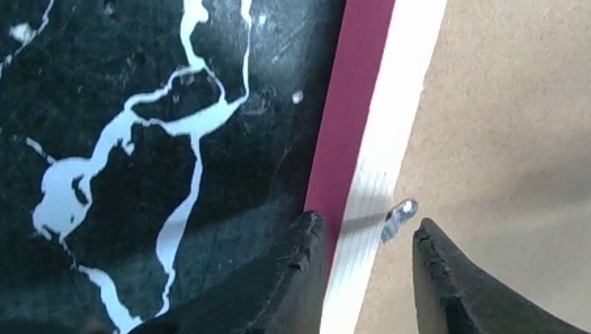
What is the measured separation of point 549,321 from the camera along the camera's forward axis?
0.07m

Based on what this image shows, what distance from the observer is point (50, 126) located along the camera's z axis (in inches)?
4.85

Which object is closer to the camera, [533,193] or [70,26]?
[70,26]

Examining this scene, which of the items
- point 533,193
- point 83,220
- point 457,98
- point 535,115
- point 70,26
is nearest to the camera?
point 70,26

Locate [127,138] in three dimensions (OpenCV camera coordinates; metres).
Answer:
(-0.036, -0.006, 0.132)

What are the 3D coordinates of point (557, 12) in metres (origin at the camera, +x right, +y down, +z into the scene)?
(0.078, -0.046, 0.159)

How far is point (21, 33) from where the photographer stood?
111 millimetres

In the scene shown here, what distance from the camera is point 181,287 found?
0.16 meters

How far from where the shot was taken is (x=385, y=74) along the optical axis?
13.5cm

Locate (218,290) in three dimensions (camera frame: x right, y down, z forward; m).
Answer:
(-0.012, 0.020, 0.096)

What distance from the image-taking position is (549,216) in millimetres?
216

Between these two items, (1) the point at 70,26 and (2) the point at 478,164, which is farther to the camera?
(2) the point at 478,164

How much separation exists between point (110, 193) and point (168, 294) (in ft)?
0.12

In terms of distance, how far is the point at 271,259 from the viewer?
10.9 cm

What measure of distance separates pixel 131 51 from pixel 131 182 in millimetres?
32

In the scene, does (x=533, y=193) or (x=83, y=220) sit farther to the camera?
(x=533, y=193)

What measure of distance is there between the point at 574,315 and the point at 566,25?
0.576ft

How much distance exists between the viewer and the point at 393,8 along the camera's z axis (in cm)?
12.7

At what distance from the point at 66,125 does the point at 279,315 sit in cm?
6.8

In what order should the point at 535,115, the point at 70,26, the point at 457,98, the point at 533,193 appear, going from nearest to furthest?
the point at 70,26 → the point at 457,98 → the point at 535,115 → the point at 533,193

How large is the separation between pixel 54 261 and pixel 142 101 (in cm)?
4.4

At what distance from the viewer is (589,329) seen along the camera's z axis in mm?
295
